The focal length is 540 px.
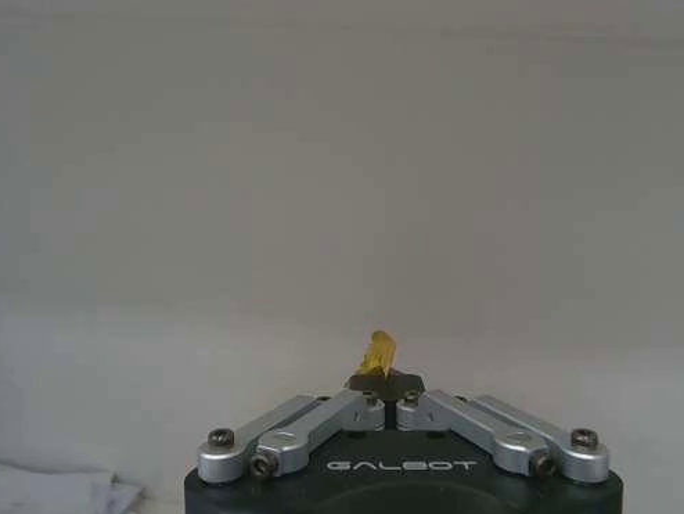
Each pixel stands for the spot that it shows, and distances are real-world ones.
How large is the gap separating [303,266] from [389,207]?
7.2 centimetres

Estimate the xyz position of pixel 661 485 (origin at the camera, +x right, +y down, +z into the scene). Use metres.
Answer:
(0.235, 0.169, 0.390)

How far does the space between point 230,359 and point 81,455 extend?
14.9 centimetres

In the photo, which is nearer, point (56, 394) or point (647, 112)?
point (647, 112)

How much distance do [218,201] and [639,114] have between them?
27.9 cm

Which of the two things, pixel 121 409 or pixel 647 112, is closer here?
pixel 647 112

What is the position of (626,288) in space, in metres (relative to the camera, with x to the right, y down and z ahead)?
(0.193, 0.022, 0.362)

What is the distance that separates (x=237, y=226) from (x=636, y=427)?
1.049 ft

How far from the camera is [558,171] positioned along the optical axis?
0.348m

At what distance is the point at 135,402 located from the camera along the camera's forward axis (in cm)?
41.4

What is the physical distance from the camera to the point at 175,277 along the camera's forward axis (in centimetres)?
38.9

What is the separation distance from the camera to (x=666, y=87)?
332mm

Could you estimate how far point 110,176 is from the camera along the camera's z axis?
37.5 centimetres

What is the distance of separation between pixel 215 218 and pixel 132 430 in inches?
7.11

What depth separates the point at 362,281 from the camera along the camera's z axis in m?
0.378

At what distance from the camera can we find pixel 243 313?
1.283 feet

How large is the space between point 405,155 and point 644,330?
20.5 cm

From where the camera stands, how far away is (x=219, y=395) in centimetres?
40.6

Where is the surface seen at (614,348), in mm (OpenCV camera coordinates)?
(190, 64, 371)

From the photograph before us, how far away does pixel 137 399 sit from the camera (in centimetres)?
41.3
